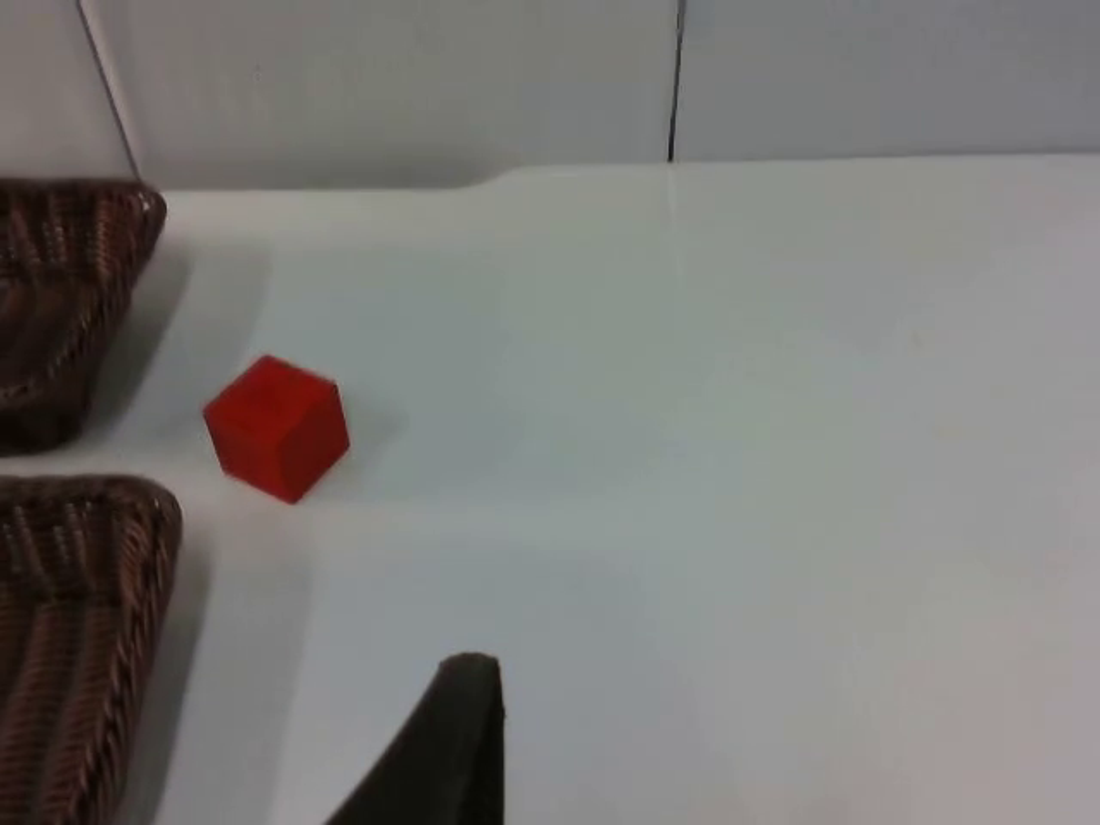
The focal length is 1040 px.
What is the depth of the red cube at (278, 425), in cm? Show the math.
Physical size ≈ 7.3 cm
Edge pixels: (232, 474), (323, 379)
Size in pixels = √((323 - 232)² + (474 - 379)²) = 132 px
Depth = focal length × physical size / size in pixels = 1040 × 7.3 / 132 = 57.5 cm
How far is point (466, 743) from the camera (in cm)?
9.4
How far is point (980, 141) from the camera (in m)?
0.770
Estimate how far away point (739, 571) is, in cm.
51.9
